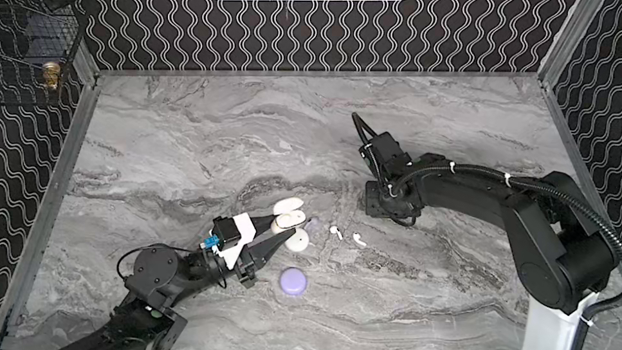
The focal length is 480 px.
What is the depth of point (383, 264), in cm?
92.0
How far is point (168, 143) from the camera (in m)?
1.096
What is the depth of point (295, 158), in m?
1.065
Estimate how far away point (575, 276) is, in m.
0.509
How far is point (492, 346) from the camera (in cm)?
82.6
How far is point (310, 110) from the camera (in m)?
1.154
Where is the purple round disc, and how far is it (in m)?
(292, 280), 0.886 m
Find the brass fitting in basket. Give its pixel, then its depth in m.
(51, 69), 0.833 m
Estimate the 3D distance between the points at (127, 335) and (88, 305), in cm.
33.4
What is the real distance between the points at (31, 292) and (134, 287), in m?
0.435
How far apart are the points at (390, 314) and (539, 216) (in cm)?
42.5
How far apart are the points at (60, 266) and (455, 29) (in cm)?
100.9
